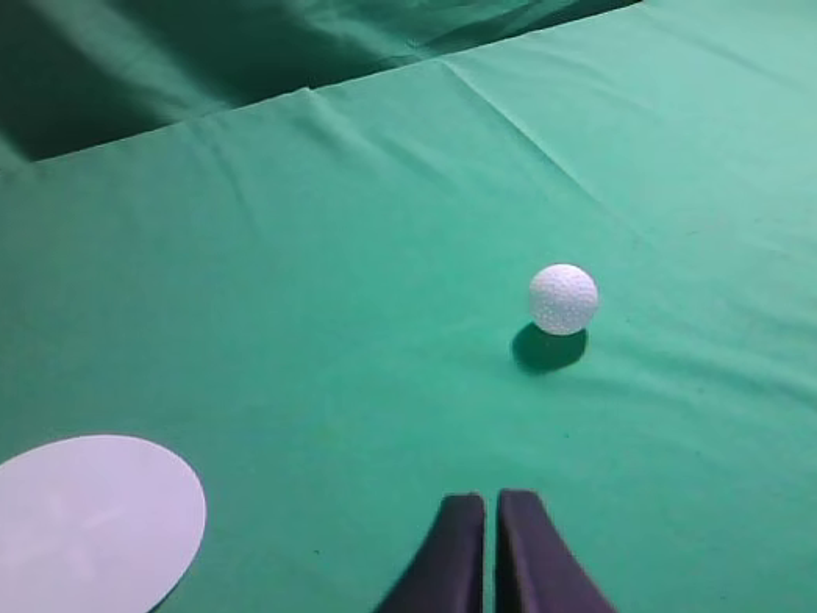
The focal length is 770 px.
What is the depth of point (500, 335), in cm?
45.0
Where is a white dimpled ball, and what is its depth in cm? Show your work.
Position in the image: (564, 290)
Endpoints: (563, 265), (563, 335)
Apparent size = 335 − 265 = 70 px
Physical size ≈ 3.9 cm
Depth = focal length × physical size ÷ apparent size = 770 × 3.9 ÷ 70 = 42.9 cm
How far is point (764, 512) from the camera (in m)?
0.35
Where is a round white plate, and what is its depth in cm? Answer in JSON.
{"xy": [92, 519], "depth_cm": 36.5}
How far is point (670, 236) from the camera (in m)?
0.51
